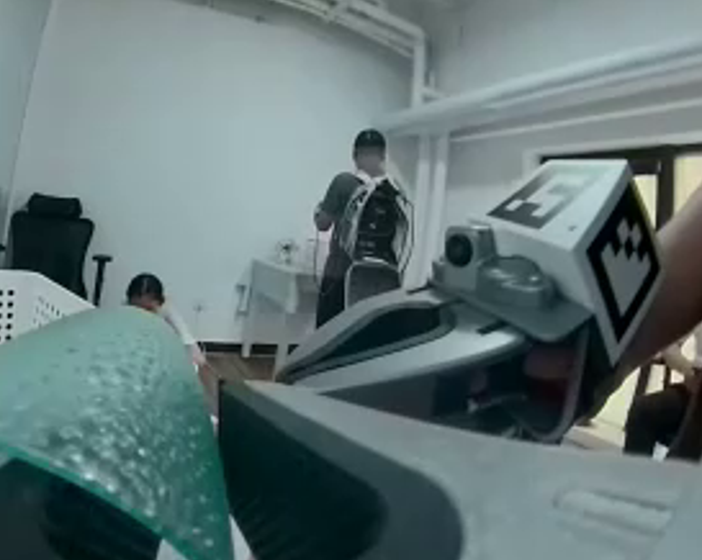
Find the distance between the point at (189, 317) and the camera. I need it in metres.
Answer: The point at (189, 317) is at a depth of 2.678 metres.
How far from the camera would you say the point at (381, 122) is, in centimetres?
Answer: Seen from the camera, the point at (381, 122) lies at a depth of 325.7 centimetres.
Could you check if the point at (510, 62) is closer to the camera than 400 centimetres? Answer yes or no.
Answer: Yes
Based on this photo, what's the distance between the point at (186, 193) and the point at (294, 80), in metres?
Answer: The direct distance between the point at (186, 193) and the point at (294, 80) works out to 1.273 metres.
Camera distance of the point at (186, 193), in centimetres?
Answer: The point at (186, 193) sits 246.0 centimetres from the camera.
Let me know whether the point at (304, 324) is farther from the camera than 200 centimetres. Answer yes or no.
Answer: Yes
